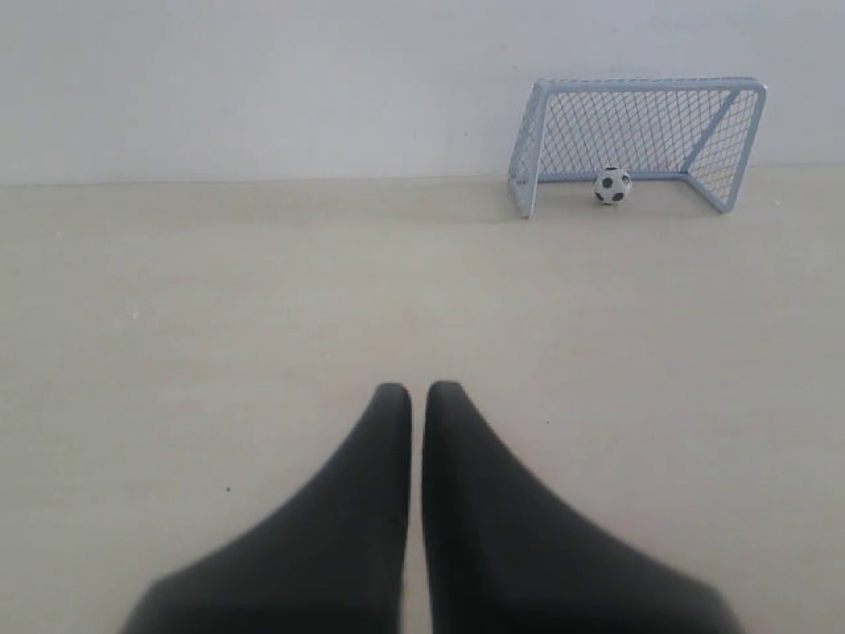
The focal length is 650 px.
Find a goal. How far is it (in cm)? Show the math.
Location: (641, 86)
Opposite edges: (512, 149), (752, 146)
Apparent span = sqrt((752 - 512)^2 + (149 - 146)^2) = 240 px
Real span ≈ 22.7 cm
Depth = focal length * real span / apparent span = 650 * 22.7 / 240 = 61.5 cm
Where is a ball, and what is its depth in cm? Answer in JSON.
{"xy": [609, 184], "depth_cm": 63.5}
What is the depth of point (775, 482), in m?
0.351
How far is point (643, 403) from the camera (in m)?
0.405
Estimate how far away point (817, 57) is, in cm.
68.3
